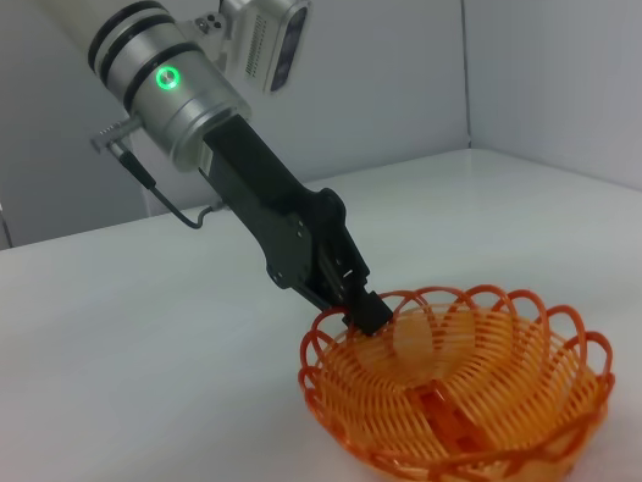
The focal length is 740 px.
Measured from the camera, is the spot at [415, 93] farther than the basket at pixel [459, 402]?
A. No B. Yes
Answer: B. Yes
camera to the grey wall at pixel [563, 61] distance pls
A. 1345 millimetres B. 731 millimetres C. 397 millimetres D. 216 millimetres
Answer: B. 731 millimetres
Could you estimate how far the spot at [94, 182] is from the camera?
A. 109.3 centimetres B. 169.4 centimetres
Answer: A. 109.3 centimetres
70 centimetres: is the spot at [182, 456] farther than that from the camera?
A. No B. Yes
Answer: A. No
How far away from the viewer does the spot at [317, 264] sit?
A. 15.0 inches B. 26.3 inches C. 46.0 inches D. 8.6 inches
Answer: A. 15.0 inches
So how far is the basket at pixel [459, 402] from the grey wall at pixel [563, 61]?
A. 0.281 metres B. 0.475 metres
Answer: B. 0.475 metres
